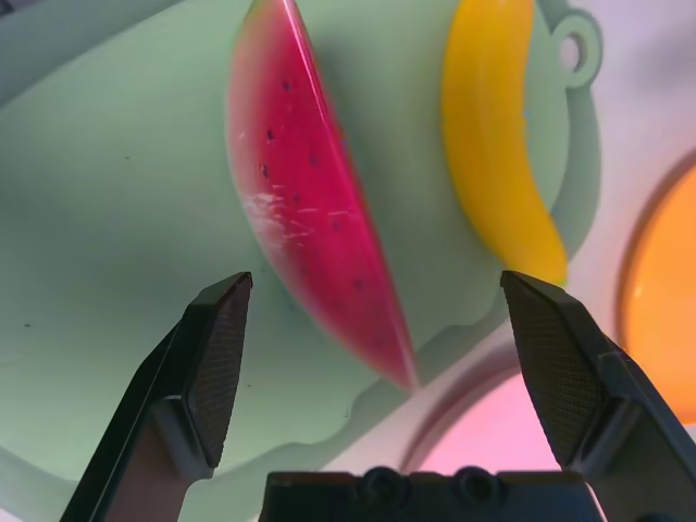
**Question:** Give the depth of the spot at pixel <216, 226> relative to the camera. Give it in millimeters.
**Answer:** 179mm

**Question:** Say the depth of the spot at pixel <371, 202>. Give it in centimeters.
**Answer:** 20.4cm

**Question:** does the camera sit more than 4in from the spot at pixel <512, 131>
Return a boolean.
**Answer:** true

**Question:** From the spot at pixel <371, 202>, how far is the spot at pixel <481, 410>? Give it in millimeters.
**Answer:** 132mm

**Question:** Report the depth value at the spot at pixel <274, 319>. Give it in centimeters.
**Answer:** 19.3cm

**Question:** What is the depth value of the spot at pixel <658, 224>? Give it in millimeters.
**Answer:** 274mm

